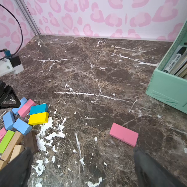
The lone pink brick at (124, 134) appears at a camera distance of 9.8 inches.
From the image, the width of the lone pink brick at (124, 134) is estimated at 1.2 inches.
